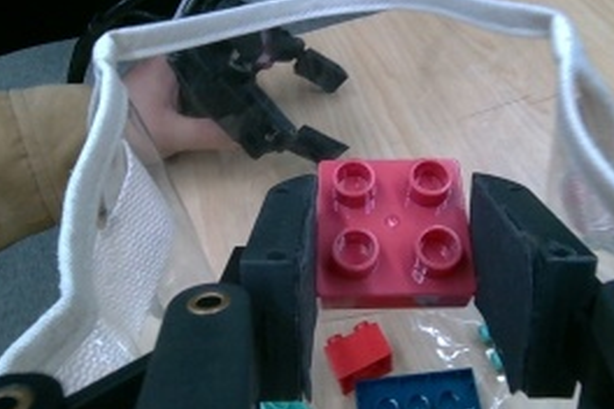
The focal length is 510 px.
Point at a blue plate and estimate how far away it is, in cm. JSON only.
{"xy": [415, 407], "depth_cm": 26.2}
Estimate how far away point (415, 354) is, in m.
0.288
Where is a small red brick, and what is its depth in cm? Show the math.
Position in the image: (357, 352)
Endpoints: (331, 368), (390, 341)
Span in the image = sqrt((390 - 331)**2 + (368 - 341)**2) = 65 px
Real span ~ 3.4 cm
Distance = focal length * real span / span in the image = 510 * 3.4 / 65 = 26.7 cm
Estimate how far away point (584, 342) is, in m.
0.073
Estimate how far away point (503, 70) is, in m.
0.422
